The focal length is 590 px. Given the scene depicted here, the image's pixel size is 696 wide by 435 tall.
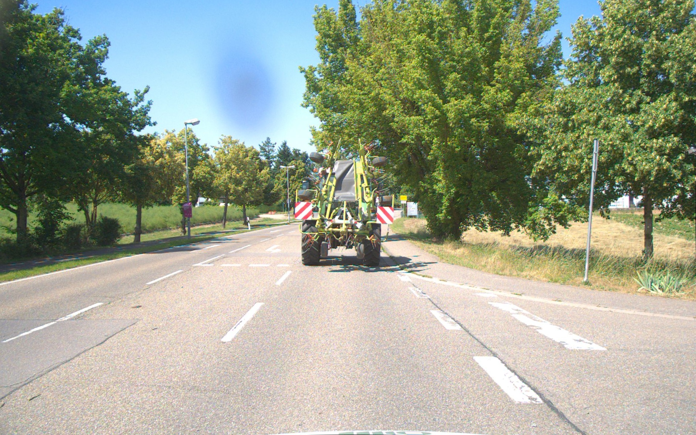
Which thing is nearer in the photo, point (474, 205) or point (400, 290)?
point (400, 290)

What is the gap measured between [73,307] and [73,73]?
17.3m

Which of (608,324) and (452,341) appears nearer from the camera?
(452,341)

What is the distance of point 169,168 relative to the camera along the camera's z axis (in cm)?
3775

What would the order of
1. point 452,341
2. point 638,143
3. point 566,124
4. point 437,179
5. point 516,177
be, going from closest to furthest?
1. point 452,341
2. point 638,143
3. point 566,124
4. point 516,177
5. point 437,179

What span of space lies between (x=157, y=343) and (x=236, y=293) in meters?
4.05

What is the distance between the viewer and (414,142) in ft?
92.7

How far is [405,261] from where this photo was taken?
1757 cm

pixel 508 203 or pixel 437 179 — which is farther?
pixel 508 203

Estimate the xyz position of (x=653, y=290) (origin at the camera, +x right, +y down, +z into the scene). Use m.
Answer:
(6.29, 1.54, 12.29)

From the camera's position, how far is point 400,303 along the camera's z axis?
982 cm

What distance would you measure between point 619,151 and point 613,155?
0.19 m

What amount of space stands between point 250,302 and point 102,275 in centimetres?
592

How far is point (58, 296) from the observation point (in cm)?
1050

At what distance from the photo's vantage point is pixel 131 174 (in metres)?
32.9

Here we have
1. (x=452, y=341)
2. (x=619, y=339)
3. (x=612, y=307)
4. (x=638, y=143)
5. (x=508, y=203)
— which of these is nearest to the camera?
(x=452, y=341)

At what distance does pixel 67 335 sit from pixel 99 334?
35 centimetres

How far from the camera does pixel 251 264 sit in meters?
16.8

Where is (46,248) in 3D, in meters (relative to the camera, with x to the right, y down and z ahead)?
(-13.91, 1.48, 26.47)

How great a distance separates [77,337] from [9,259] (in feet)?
62.5

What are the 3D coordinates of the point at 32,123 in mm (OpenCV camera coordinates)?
(-11229, -3017, 20479)

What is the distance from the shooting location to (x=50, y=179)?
25.0m

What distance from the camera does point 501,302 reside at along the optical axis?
10.4 meters
